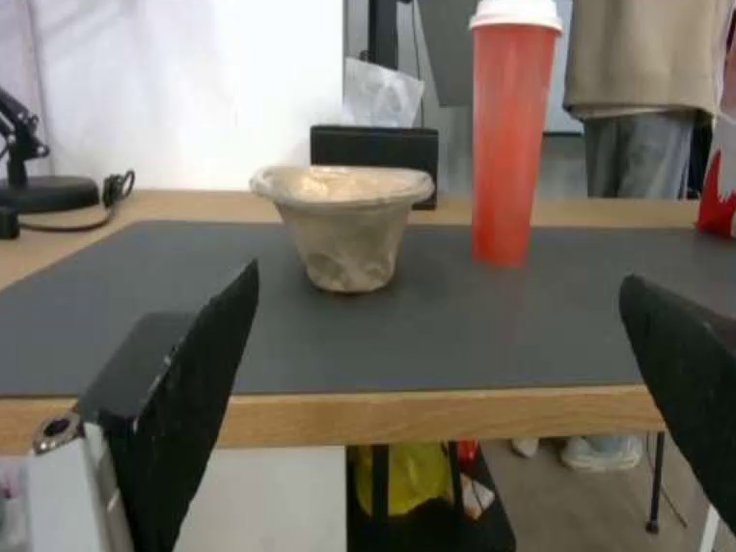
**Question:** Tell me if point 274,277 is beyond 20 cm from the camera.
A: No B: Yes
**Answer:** B

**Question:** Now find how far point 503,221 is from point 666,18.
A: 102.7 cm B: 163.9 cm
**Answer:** A

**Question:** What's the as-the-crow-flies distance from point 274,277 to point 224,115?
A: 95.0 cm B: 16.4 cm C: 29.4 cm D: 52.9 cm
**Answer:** D

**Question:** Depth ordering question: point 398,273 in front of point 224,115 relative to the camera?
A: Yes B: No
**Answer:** A

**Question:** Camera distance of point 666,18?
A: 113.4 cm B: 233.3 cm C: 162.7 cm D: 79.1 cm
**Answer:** A

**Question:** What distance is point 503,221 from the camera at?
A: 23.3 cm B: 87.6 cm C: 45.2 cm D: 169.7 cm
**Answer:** C

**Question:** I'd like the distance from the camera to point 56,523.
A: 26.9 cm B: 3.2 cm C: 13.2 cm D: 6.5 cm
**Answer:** D

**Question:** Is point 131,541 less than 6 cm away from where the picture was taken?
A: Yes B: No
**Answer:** B

